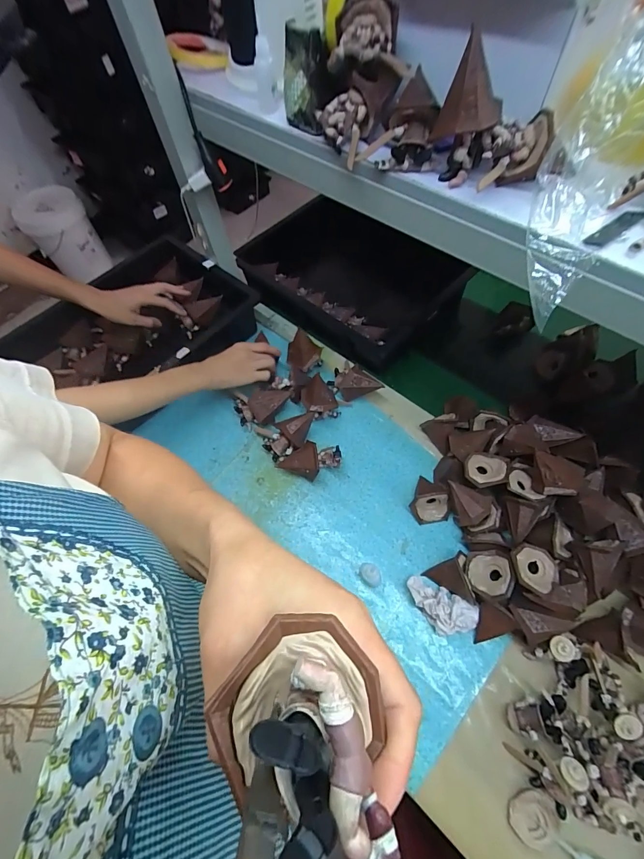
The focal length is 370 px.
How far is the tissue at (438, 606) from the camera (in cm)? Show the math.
Endpoints: (406, 586), (476, 626)
Physical span ~ 11.2 cm
Apparent span = sqrt((476 - 406)**2 + (626 - 586)**2) = 81 px
Depth = focal length * physical span / apparent span = 370 * 11.2 / 81 = 51.2 cm
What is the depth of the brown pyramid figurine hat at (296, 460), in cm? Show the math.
Endpoints: (276, 464), (319, 464)
Physical span ~ 7.2 cm
Apparent span = 319 - 276 = 43 px
Depth = focal length * physical span / apparent span = 370 * 7.2 / 43 = 62.0 cm
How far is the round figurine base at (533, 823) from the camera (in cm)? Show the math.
Endpoints: (534, 788), (534, 850)
Physical span ~ 6.9 cm
Apparent span = 850 - 788 = 62 px
Depth = focal length * physical span / apparent span = 370 * 6.9 / 62 = 41.2 cm
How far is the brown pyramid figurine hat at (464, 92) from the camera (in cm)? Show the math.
Endpoints: (477, 27), (432, 142)
Physical span ~ 11.2 cm
Apparent span = sqrt((477 - 432)**2 + (142 - 27)**2) = 123 px
Depth = focal length * physical span / apparent span = 370 * 11.2 / 123 = 33.7 cm
